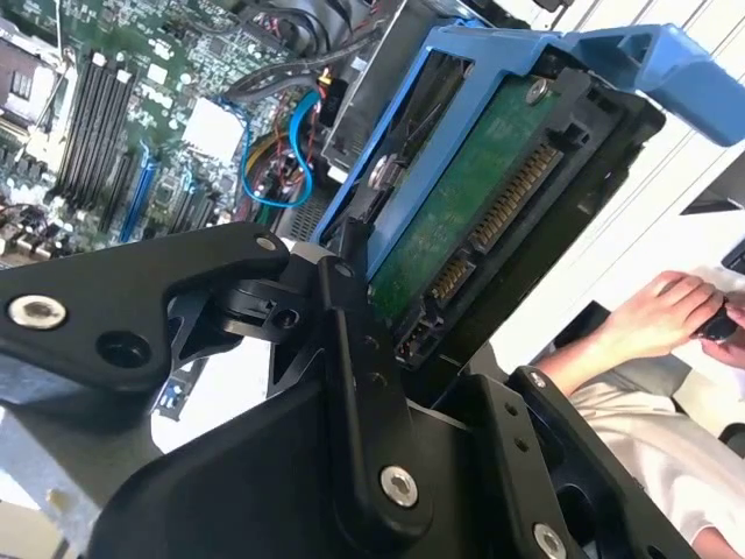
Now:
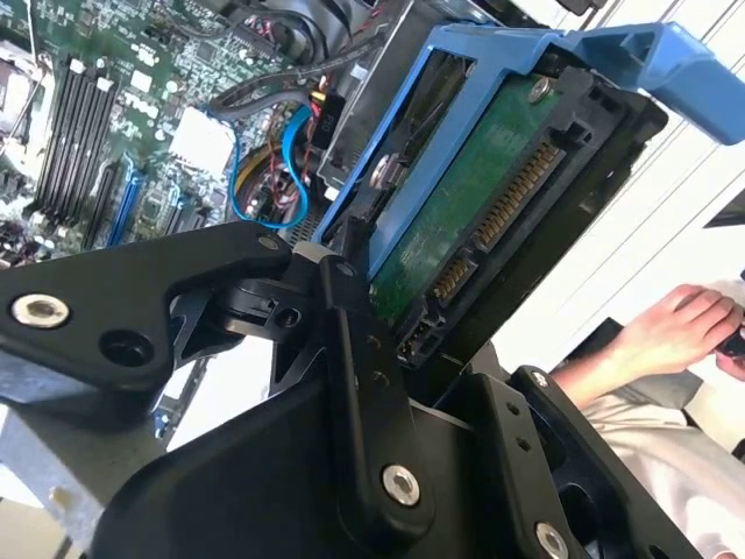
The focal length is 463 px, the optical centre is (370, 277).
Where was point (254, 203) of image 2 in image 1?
[260, 188]
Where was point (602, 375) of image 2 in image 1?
[589, 360]
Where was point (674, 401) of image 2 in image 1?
[663, 388]
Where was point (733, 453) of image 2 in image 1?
[720, 438]
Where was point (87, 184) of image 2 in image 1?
[105, 170]
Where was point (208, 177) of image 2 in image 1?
[218, 164]
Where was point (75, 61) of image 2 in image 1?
[97, 54]
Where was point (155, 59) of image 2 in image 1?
[170, 54]
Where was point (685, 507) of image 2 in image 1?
[671, 485]
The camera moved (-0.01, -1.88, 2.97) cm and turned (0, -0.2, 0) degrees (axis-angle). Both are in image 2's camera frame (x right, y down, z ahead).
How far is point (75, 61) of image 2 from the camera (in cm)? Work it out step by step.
In image 1: (97, 54)
Lens distortion: small
Corrected for the turn = (97, 54) rotated by (0, 0.2, 0) degrees = (99, 54)
Shift in x = 99 - 75 = 24 px
Pixels from centre = 99 - 370 = -271 px
Depth = (focal length · move right - pixels from centre · move ahead) / shift = (463 · (-0.01) - (-271) · 2.97) / 24 = (-4.63 - (-804.87)) / 24 = 800.24 / 24 = 33.3 cm
